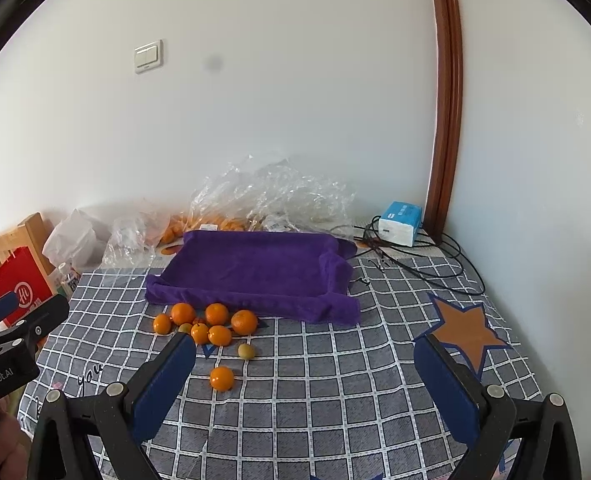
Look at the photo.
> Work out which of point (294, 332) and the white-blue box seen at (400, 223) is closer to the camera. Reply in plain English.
It's point (294, 332).
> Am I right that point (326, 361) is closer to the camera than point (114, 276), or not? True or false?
true
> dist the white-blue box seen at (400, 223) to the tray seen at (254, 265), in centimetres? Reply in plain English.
Roughly 34.3 centimetres in a straight line.
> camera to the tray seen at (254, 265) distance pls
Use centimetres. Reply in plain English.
52.7 centimetres.
